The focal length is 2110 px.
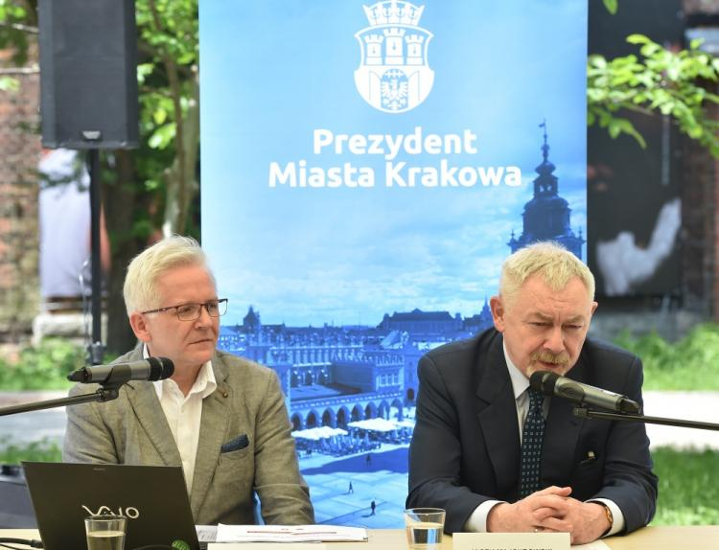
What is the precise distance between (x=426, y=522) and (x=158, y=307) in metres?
1.67

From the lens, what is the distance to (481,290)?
27.1 ft

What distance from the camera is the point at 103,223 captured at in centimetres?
1993

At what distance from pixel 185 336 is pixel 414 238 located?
2.36 meters

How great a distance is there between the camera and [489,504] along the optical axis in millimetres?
5313

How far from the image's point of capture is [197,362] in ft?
19.8

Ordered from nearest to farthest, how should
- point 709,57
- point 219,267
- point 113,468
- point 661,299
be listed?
point 113,468 → point 219,267 → point 709,57 → point 661,299

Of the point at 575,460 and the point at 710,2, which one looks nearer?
the point at 575,460

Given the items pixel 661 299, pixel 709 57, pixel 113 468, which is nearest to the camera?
pixel 113 468

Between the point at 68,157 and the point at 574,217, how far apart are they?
13.8m

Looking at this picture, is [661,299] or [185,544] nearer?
[185,544]

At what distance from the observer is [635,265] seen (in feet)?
71.7

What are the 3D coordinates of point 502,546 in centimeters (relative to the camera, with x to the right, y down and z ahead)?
(30, 57, 441)

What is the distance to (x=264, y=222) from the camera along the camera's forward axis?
8.14 metres

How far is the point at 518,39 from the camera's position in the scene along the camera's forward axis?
8297 mm

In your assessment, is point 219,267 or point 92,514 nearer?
point 92,514

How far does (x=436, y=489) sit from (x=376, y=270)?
2.63 meters

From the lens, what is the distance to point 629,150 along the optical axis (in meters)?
21.6

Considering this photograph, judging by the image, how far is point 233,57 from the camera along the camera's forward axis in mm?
8215

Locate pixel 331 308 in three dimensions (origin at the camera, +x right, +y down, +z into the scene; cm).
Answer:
(-11, 13, 819)

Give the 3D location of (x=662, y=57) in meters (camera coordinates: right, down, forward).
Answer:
(1.81, -1.30, 12.60)

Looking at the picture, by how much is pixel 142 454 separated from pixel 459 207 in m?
2.54

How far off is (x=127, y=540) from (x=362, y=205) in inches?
143
